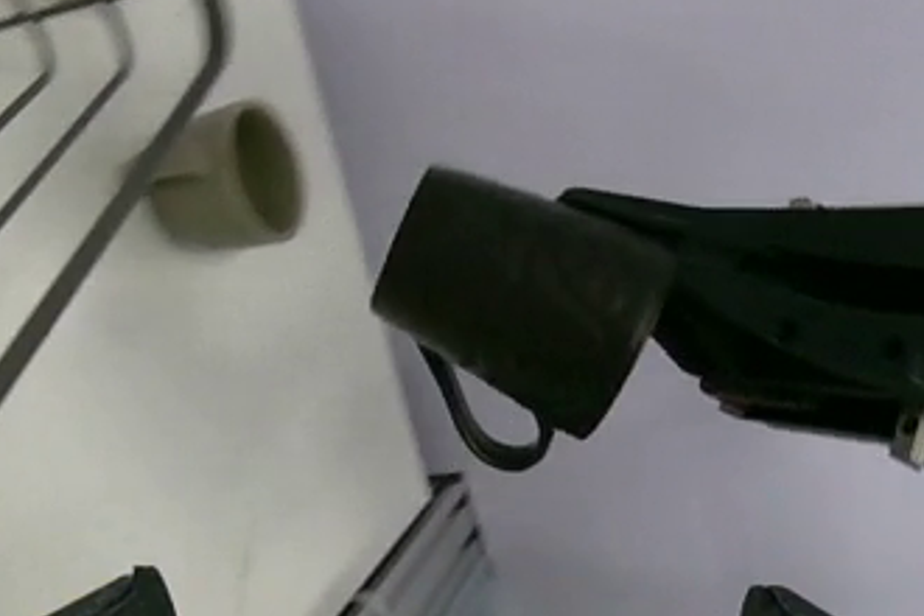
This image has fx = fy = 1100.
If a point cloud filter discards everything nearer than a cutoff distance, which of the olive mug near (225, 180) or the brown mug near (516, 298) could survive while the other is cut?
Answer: The olive mug.
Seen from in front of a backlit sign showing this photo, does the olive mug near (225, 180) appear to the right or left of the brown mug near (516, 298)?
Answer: Left.
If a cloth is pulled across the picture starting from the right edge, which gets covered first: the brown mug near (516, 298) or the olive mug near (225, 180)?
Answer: The brown mug.
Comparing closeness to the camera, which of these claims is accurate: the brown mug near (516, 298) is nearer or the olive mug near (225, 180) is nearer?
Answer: The brown mug is nearer.
